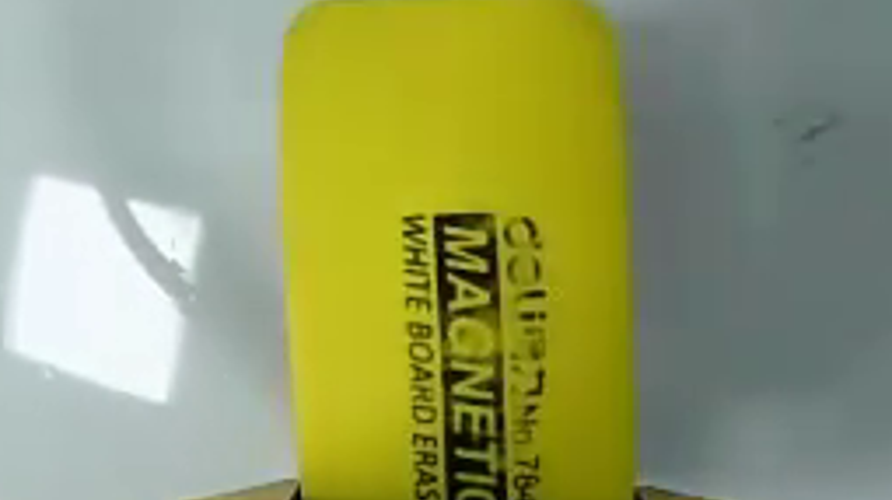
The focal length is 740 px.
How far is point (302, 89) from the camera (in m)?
0.10
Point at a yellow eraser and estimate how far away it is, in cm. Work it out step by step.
Location: (456, 194)
Edges: (293, 357), (632, 342)
Span in the image = √((632 - 293)² + (357 - 342)²) = 339 px
True span ≈ 4.4 cm
Distance from the camera = focal length · true span / span in the image = 740 · 4.4 / 339 = 9.6 cm
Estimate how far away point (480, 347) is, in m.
0.09
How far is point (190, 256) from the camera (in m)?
0.17
